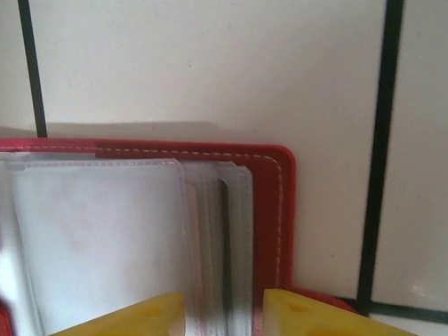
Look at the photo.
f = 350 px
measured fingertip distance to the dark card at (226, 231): 0.02m.
